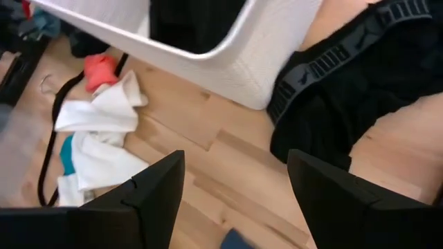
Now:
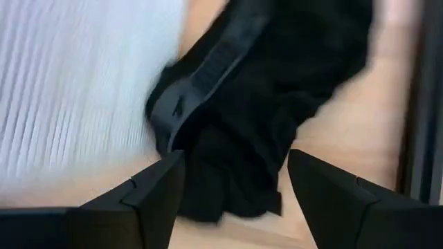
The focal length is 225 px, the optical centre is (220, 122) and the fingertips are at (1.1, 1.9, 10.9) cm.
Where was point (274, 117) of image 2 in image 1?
[363, 105]
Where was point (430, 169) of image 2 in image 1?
out of view
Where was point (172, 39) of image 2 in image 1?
[303, 34]
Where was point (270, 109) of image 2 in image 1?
[363, 99]
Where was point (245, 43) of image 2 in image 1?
[356, 49]
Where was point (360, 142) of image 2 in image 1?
[423, 142]
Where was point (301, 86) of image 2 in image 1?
[390, 87]
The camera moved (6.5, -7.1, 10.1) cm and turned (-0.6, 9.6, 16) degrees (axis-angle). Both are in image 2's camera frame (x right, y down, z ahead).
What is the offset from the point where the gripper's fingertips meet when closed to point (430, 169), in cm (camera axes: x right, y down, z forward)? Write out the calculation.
In image 1: out of view, so can't triangulate
Depth by eye ≈ 17.0 cm
Right of the camera ≈ 16.1 cm
Down from the camera ≈ 3.6 cm
Offset = (right, down, depth) - fingertips = (16.1, 3.6, 17.0) - (1.1, 1.9, 10.9) = (15.0, 1.7, 6.1) cm
Between the fingers? no
